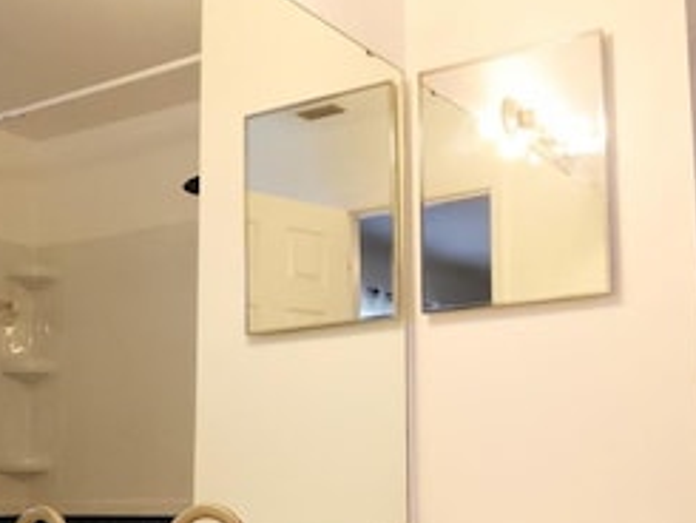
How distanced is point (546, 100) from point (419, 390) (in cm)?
63

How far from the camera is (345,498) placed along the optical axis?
1.71m

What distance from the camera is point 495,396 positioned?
1766mm

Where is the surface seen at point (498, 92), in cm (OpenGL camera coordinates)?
(31, 34, -187)

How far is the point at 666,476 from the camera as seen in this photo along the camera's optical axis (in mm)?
1517

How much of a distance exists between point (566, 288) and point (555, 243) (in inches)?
3.7

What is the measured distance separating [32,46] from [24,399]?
1.53ft

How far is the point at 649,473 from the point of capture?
1.54 metres

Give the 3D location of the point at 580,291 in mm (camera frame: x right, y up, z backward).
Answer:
(436, -55, -1675)

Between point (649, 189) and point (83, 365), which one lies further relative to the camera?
point (649, 189)

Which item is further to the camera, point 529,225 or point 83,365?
point 529,225

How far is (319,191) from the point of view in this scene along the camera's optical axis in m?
1.86

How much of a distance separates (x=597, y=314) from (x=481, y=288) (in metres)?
0.26

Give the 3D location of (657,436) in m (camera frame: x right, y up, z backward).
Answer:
(0.55, -0.31, -1.54)

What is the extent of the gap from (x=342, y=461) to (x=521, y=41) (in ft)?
2.96

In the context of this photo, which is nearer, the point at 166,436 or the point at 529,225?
the point at 166,436

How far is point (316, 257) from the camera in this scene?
72.2 inches

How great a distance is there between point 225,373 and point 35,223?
1.33 feet

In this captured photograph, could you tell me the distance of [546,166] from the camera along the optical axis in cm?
178

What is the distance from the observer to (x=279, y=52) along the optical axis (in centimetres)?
177

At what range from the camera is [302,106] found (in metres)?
1.82
